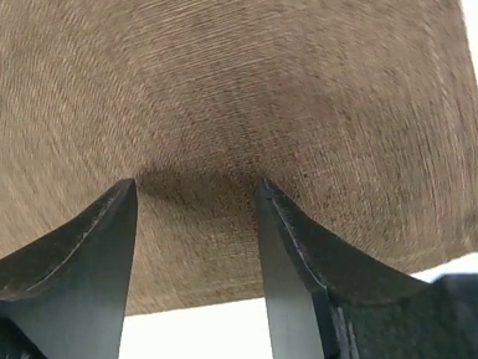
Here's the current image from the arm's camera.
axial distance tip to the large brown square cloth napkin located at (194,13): 29 mm
